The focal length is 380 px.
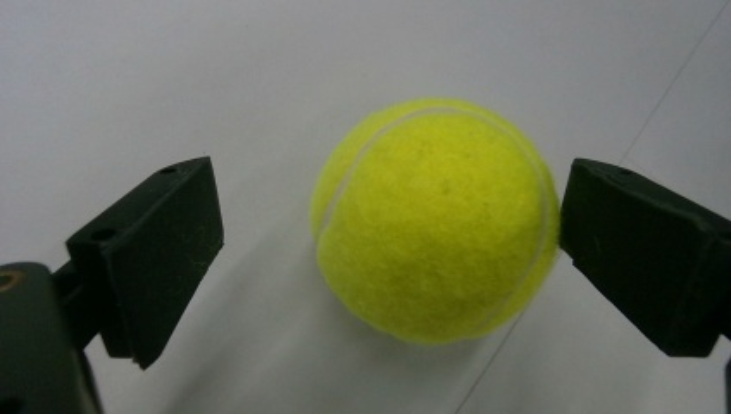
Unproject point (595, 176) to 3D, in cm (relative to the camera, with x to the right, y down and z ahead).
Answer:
(5.0, -0.7, 8.1)

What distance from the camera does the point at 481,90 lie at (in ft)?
0.566

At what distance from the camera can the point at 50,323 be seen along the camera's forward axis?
4.9cm

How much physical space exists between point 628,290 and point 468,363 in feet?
0.216

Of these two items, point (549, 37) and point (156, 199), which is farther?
point (549, 37)

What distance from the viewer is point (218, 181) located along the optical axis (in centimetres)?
13.8

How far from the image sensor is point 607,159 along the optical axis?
6.65 inches

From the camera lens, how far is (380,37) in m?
0.176

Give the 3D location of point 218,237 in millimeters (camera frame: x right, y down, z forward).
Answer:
(-36, 7, 92)

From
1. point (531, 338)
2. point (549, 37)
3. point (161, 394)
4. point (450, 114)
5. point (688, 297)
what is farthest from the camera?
point (549, 37)

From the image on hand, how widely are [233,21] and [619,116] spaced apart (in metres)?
0.187

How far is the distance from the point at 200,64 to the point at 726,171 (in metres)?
0.247

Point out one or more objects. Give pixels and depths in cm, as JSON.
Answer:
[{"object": "ball", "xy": [437, 221], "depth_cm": 7.8}]

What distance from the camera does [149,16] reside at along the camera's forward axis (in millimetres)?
161

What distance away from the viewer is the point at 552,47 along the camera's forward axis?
0.628ft

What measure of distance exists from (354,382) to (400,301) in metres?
0.050

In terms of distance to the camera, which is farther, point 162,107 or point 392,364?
point 162,107

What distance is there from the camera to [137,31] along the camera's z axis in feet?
0.517
